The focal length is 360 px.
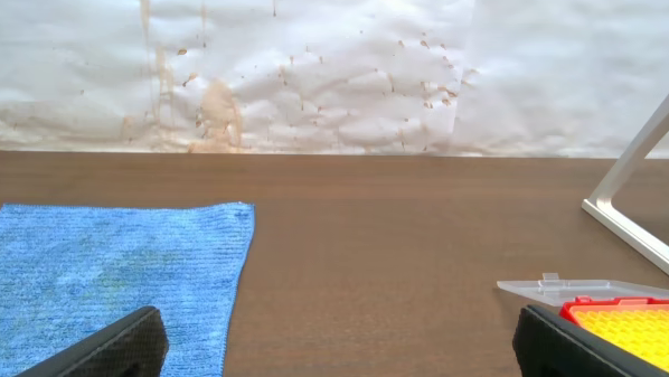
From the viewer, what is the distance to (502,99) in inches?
24.02

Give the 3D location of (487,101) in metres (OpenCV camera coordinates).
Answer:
(0.255, -0.145, 0.608)

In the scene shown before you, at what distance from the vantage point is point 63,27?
0.500 m

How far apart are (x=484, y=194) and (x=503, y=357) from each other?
0.926 feet

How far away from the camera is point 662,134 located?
1.336 feet

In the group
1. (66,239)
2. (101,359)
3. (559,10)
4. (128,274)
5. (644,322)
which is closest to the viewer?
(101,359)

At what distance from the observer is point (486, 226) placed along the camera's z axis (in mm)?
450

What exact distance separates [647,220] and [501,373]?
37.2 cm

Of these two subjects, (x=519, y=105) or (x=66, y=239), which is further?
(x=519, y=105)

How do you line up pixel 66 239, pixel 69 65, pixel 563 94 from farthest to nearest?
1. pixel 563 94
2. pixel 69 65
3. pixel 66 239

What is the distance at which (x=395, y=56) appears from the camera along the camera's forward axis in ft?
1.842

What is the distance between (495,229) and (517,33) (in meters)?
0.329

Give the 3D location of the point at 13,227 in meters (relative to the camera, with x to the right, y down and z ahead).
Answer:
(-0.346, 0.042, 0.383)

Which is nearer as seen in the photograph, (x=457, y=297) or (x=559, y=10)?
(x=457, y=297)

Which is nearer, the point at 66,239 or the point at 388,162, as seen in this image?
the point at 66,239

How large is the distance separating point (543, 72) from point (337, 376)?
0.581 metres

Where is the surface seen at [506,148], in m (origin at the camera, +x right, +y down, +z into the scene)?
(0.307, -0.072, 0.650)

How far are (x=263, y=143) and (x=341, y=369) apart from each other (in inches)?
16.34

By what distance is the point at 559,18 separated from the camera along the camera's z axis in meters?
0.565

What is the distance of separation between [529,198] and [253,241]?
392 millimetres

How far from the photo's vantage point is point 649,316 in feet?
0.848

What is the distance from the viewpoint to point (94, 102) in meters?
0.548

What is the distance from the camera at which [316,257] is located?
0.380 m
